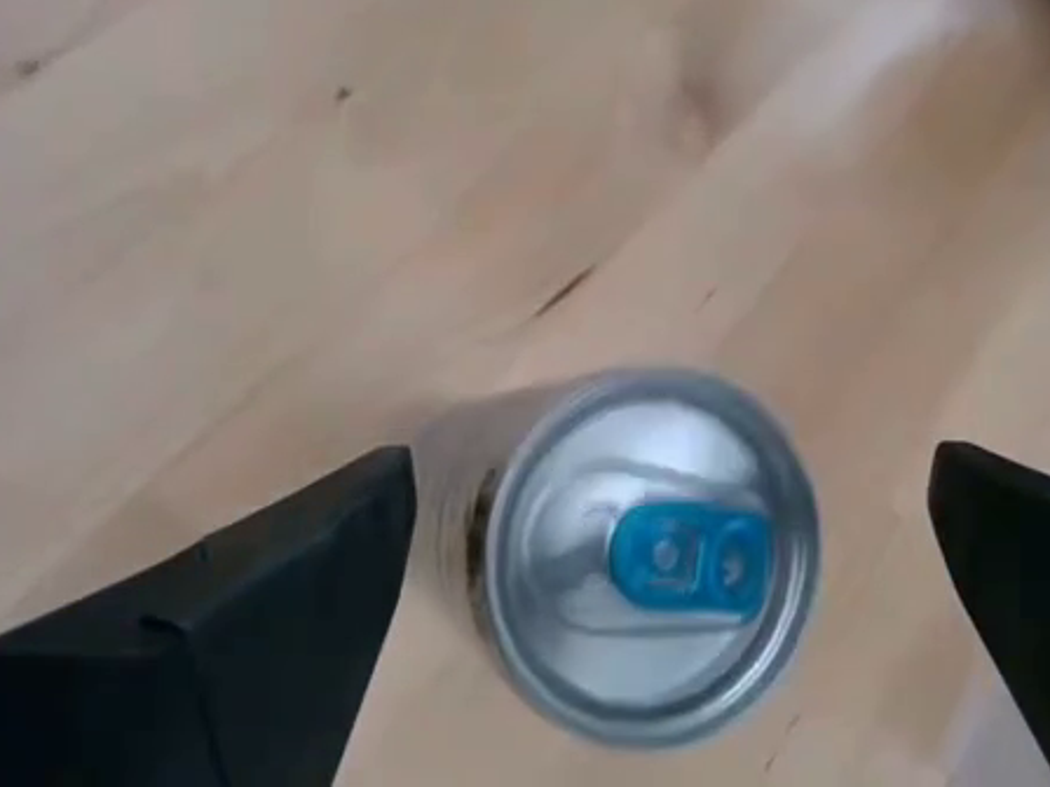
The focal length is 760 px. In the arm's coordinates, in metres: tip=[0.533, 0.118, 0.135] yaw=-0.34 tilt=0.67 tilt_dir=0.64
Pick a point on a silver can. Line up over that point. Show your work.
Silver can: pixel (619, 528)
Where the gripper would land: (674, 488)
Gap right in the picture: about -0.011 m
Gap up in the picture: about -0.006 m
Picture right, in the arm's axes = (cos(yaw), sin(yaw)) = (cos(-0.34), sin(-0.34)) = (0.943, -0.333)
Picture up, in the arm's axes = (-sin(yaw), cos(yaw)) = (0.333, 0.943)
Move = gap right * picture right + gap up * picture up = -0.011 * (0.943, -0.333) + (-0.006) * (0.333, 0.943) = (-0.012, -0.002) m
New position = tip + move = (0.533, 0.118) + (-0.012, -0.002) = (0.521, 0.116) m
Length of the move = sqrt((-0.012)^2 + (-0.002)^2) = 0.012 m
Lined up to begin with (within 0.02 m)? 0.012 < 0.02, so yes
